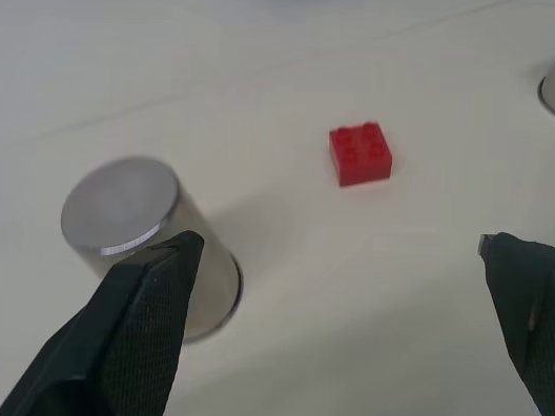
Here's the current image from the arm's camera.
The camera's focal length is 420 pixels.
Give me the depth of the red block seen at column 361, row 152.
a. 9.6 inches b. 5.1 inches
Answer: a
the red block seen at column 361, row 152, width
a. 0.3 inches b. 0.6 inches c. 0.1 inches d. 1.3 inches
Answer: d
